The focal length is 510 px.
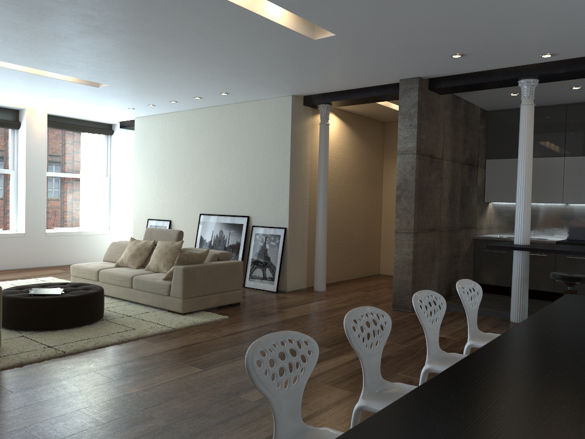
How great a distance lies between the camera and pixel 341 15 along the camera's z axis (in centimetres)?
440

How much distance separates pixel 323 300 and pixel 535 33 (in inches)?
165

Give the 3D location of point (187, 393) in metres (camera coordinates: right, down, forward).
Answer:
(-0.74, 1.22, 3.57)

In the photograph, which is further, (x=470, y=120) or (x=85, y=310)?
(x=470, y=120)

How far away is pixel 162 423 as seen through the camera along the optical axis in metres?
3.07

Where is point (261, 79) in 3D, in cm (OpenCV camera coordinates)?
(-41, -186, 673)

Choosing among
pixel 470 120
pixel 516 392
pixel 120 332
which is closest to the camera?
pixel 516 392

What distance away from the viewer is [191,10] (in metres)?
4.36

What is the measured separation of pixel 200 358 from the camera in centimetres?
436

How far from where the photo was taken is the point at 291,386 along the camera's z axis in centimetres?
198

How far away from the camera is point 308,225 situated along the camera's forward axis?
26.6 feet

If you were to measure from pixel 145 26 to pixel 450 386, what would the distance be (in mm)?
4341

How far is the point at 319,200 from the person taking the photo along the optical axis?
7871 millimetres

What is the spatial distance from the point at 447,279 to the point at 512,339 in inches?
202

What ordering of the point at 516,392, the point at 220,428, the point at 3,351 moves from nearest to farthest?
the point at 516,392 < the point at 220,428 < the point at 3,351

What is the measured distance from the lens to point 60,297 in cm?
509

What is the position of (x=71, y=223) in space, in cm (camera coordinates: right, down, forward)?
(-462, 9, 1057)

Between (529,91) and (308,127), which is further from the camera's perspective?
(308,127)

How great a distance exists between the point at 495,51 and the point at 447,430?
4.83 meters

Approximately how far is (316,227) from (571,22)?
4447 mm

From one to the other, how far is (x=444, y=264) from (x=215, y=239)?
3.76 m

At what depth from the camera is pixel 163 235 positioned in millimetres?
7237
